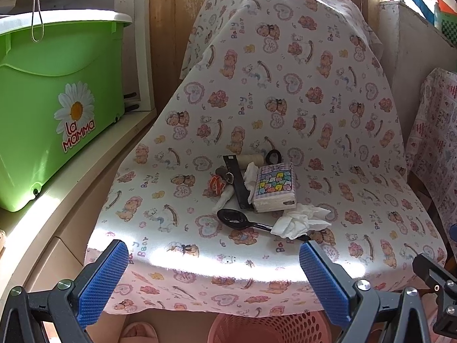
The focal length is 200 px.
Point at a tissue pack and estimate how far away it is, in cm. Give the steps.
Location: (275, 189)
Opposite edges: (254, 189), (294, 185)
Size in the image = sqrt((294 - 254)^2 + (189 - 185)^2) = 40 px
Physical size ≈ 5.1 cm
Depth = focal length * physical size / size in the image = 200 * 5.1 / 40 = 25.5 cm
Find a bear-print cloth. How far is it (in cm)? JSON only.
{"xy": [280, 100], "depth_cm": 31.0}
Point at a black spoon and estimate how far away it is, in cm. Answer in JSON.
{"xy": [234, 219], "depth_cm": 23.6}
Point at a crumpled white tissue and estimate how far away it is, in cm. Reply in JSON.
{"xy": [300, 220], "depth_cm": 21.8}
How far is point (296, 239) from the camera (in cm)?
22.1
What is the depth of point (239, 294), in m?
0.209
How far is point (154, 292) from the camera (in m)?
0.278
